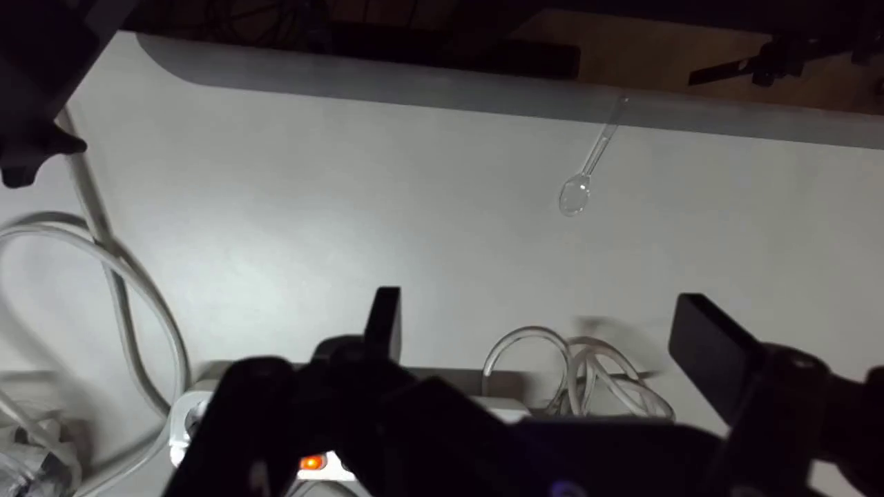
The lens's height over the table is 17.3in.
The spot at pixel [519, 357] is 0.0in above the table.
